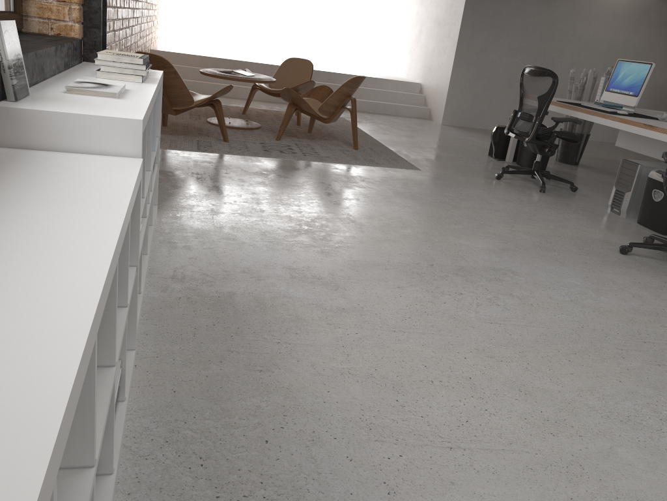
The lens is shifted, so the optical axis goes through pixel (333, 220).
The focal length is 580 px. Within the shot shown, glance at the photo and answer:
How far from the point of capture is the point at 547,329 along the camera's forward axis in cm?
259

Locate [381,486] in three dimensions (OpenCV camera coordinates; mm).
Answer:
(127, 706, 1535)

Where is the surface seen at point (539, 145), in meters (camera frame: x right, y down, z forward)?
(1.94, -0.71, 5.44)

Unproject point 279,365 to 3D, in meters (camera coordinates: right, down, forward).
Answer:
(-0.19, 0.50, 2.02)

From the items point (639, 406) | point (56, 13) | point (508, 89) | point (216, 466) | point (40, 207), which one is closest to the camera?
point (40, 207)

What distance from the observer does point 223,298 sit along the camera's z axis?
2.44 meters

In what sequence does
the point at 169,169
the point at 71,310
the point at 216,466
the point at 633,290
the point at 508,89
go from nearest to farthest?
the point at 71,310 < the point at 216,466 < the point at 633,290 < the point at 169,169 < the point at 508,89

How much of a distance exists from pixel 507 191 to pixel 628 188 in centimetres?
97

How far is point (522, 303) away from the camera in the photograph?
283 cm

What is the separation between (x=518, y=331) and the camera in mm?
2521

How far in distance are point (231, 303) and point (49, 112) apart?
42.2 inches

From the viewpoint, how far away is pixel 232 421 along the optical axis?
1701 millimetres

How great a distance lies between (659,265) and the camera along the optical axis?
3.71m

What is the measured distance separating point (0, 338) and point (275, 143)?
5074 millimetres

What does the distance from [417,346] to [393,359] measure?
16 cm

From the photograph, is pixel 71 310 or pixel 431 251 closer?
pixel 71 310

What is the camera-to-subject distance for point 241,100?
27.8 feet

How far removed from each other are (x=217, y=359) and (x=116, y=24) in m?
3.32

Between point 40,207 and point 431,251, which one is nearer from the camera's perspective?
point 40,207

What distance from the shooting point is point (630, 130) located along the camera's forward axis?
481cm

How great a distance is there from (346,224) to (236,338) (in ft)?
5.24

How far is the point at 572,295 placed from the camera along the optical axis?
3003 millimetres

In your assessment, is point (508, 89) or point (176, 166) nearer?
point (176, 166)
